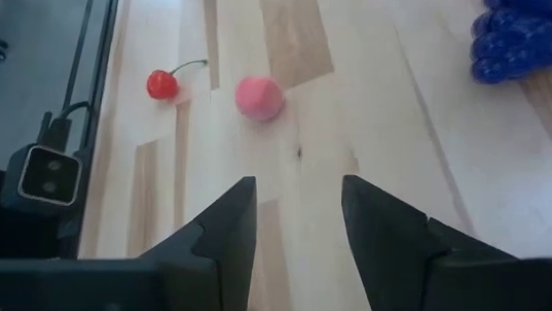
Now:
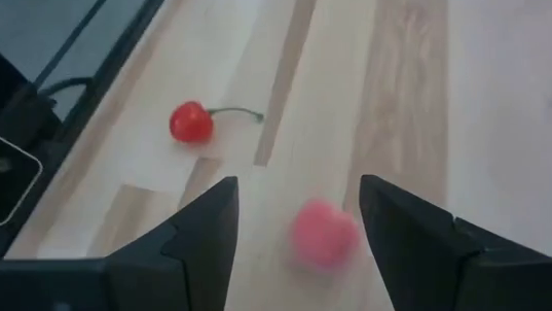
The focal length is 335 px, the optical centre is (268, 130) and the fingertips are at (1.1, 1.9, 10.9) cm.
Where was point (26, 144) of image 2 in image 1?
[64, 151]
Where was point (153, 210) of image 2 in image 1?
[160, 151]
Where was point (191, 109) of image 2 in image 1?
[157, 75]
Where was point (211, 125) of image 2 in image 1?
[174, 80]
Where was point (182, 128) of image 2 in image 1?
[157, 90]
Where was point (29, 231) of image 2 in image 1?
[91, 201]
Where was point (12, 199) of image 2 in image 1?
[71, 186]
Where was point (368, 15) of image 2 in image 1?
out of view
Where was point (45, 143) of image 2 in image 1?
[76, 150]
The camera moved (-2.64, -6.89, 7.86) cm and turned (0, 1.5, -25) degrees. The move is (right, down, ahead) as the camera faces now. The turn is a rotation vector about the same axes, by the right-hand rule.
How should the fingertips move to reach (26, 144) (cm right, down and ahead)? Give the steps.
In image 1: (64, 151)
Lens distortion: small
Without the rotation = (64, 151) rotated by (0, -1.5, 25) degrees = (62, 60)
Parallax in y = 60 - 144 = -84 px
Pixels from centre = 60 - 130 = -70 px
Depth = (focal length * move down - pixels from centre * move ahead) / parallax = (335 * (-6.89) - (-70) * 7.86) / (-84) = (-2308.15 - (-550.2)) / (-84) = -1757.95 / (-84) = 20.9 cm
Right of the camera ~ -15.3 cm
Down from the camera ~ 0.9 cm
Offset = (right, down, depth) - fingertips = (-15.3, 0.9, 20.9) - (1.1, 1.9, 10.9) = (-16.4, -1.0, 10.0) cm
If I closed now, would that point be between the fingertips? no
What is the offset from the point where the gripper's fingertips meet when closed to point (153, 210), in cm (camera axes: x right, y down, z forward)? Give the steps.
In image 1: (160, 151)
Lens distortion: small
Without the rotation = (160, 151) rotated by (0, -1.5, 25) degrees = (152, 101)
Parallax in y = 101 - 210 = -109 px
Pixels from centre = 101 - 130 = -29 px
Depth = (focal length * move down - pixels from centre * move ahead) / parallax = (335 * (-6.89) - (-29) * 7.86) / (-109) = (-2308.15 - (-227.94)) / (-109) = -2080.21 / (-109) = 19.1 cm
Right of the camera = (x - centre x) * depth / focal length = (153 - 268) * 19.1 / 335 = -6.6 cm
Down from the camera = (y - centre y) * depth / focal length = (210 - 130) * 19.1 / 335 = 4.6 cm
Offset = (right, down, depth) - fingertips = (-6.6, 4.6, 19.1) - (1.1, 1.9, 10.9) = (-7.7, 2.7, 8.2) cm
If I closed now, would that point be between the fingertips? no
